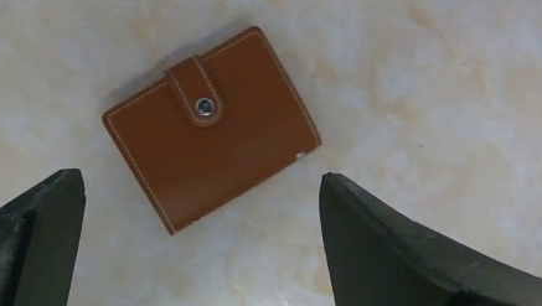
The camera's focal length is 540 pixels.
Ranking the spot at pixel (21,276) and the spot at pixel (350,258) by depth, the farther comes out as the spot at pixel (350,258).
The spot at pixel (311,266) appears at a camera distance of 337 mm.
The real-world distance between the spot at pixel (244,128) and the spot at pixel (350,258) is approximately 189 mm.
The spot at pixel (335,98) is at a depth of 335 mm.
